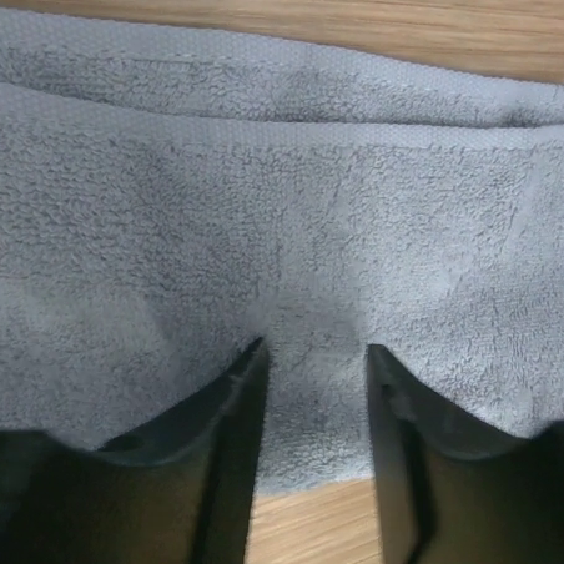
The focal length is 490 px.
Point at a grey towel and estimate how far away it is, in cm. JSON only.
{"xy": [157, 197], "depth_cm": 12.2}
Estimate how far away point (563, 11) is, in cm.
15.1
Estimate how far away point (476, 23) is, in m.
0.140
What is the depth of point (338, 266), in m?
0.148
